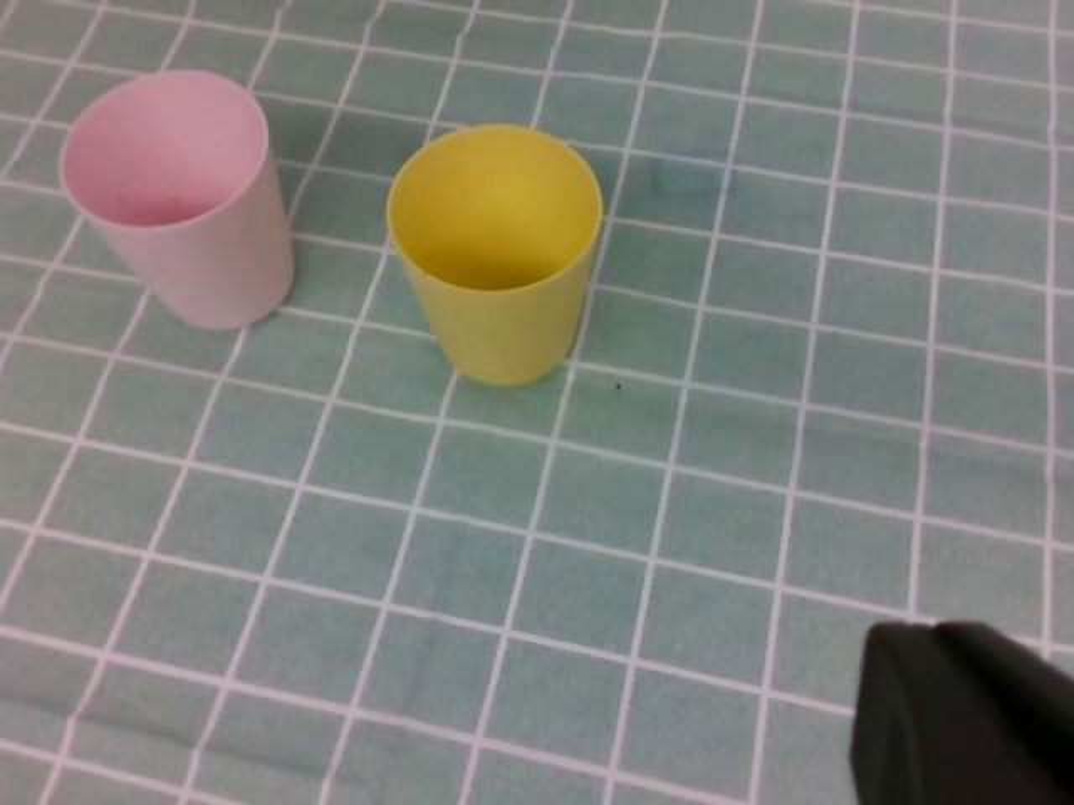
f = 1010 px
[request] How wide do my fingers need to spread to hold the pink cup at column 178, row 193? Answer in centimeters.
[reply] 7.4 centimeters
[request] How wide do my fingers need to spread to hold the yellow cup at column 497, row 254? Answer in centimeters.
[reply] 7.6 centimeters
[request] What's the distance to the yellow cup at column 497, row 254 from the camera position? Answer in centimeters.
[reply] 43.6 centimeters
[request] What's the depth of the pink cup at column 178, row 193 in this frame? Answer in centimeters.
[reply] 43.9 centimeters
